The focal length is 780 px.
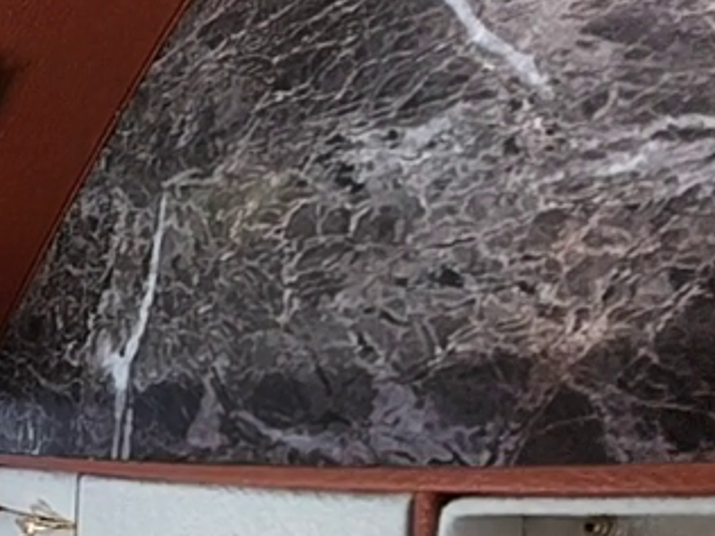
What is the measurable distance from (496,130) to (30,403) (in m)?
0.175

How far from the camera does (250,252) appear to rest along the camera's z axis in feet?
0.533

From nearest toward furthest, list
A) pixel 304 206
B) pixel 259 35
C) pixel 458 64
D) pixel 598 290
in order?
pixel 598 290, pixel 458 64, pixel 304 206, pixel 259 35

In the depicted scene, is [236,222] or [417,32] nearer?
[417,32]

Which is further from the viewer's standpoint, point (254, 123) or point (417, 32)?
point (254, 123)

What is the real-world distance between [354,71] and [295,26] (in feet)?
0.084

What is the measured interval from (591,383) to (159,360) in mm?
110

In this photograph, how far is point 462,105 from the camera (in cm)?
13.0

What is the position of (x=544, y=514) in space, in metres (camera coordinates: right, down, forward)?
(0.021, 0.027, 0.081)

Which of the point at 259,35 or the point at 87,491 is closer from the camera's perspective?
the point at 87,491

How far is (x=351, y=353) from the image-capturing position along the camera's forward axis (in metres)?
0.137

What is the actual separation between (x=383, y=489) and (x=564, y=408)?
0.030 metres

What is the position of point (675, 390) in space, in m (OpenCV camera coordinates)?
(0.042, 0.015, 0.096)

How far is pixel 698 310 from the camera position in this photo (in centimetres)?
9.6

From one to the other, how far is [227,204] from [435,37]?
0.062 metres

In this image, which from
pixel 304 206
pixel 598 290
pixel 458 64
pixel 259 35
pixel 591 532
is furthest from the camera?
pixel 259 35

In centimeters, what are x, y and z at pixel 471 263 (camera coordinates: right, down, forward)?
(1.8, -0.1, 12.3)

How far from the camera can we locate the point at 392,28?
146mm

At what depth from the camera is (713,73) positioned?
0.100 meters

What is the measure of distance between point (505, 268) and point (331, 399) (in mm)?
41

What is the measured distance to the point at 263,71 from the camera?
17.2cm

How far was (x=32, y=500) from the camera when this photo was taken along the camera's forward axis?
0.532 feet

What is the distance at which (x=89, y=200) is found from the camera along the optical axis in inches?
8.68
